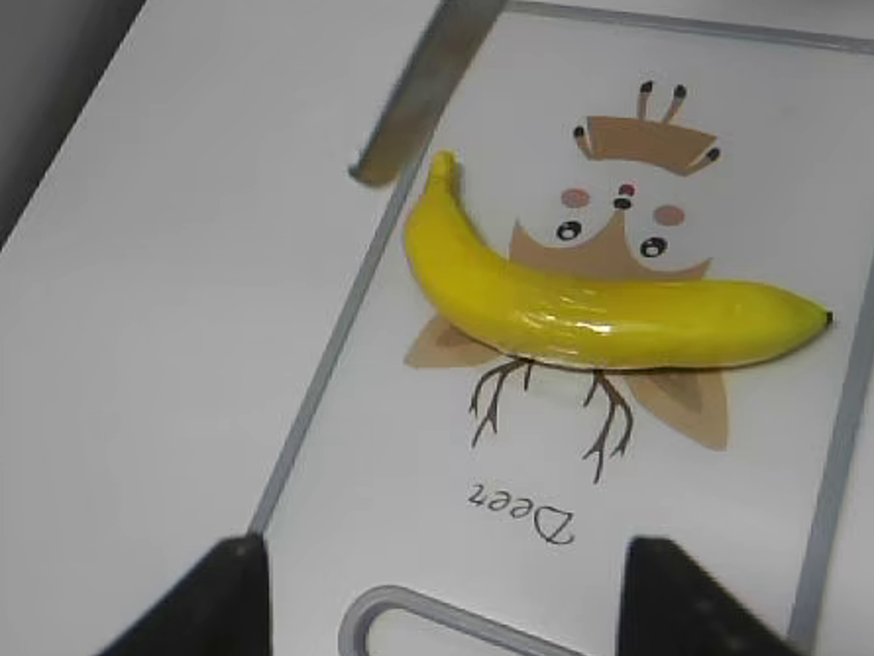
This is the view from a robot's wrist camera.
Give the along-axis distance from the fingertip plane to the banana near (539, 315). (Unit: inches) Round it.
Approx. 11 inches.
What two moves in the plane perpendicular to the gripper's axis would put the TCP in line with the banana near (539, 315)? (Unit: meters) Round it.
Move the gripper 0.04 meters to the right and 0.05 meters down.
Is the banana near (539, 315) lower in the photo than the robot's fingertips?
No.
